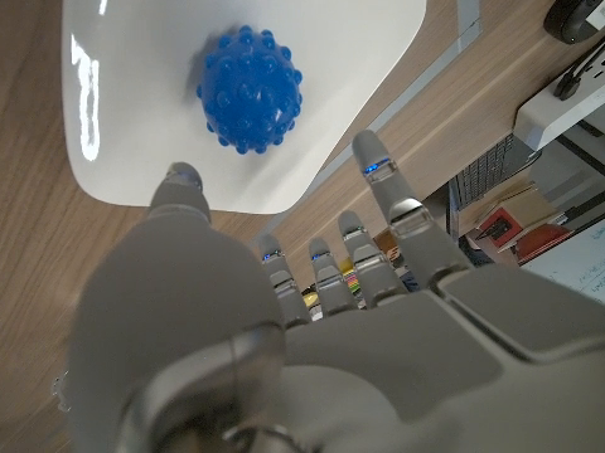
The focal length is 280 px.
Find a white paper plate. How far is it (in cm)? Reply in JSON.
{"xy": [127, 113], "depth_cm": 17.3}
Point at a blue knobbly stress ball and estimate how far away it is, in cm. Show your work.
Position in the image: (250, 89)
Edge pixels: (204, 111), (293, 67)
Apparent size = √((293 − 204)² + (111 − 67)²) = 99 px
Physical size ≈ 5.2 cm
Distance = focal length × physical size / apparent size = 280 × 5.2 / 99 = 14.7 cm
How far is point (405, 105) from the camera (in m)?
0.292
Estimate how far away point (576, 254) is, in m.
1.428
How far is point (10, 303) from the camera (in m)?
0.273
